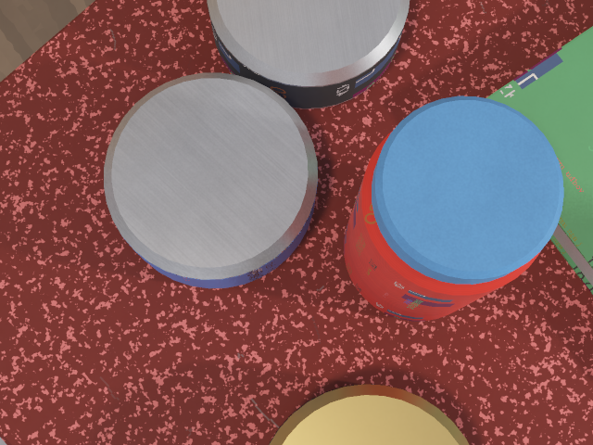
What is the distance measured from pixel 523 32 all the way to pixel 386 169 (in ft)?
0.55

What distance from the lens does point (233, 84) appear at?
333mm

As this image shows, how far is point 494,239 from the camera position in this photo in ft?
0.79

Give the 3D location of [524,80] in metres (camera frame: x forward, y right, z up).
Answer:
(0.352, 0.097, 0.060)

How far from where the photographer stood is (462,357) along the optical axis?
346mm

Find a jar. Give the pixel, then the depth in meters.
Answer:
[451, 208], 0.243 meters

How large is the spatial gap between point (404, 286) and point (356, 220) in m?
0.03

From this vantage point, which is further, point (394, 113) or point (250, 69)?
point (394, 113)

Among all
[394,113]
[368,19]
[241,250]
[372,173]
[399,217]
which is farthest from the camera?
[394,113]

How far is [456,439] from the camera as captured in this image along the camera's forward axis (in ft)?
1.00

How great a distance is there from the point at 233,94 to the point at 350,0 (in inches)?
2.47

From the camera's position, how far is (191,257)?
0.32 m

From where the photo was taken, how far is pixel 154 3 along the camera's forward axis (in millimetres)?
378

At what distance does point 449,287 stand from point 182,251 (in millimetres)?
111

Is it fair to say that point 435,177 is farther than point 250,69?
No

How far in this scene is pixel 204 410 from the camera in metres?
0.34

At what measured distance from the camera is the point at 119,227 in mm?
324

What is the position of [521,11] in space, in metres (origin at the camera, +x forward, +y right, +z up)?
(0.379, 0.102, 0.096)
